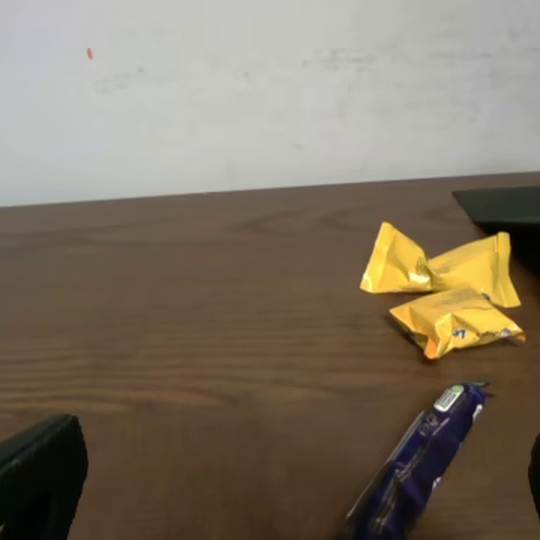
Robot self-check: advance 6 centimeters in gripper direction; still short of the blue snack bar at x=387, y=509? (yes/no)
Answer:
yes
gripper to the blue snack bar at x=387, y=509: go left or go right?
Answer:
right
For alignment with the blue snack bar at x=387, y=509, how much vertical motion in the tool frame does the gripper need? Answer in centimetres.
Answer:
down: 12.9 centimeters
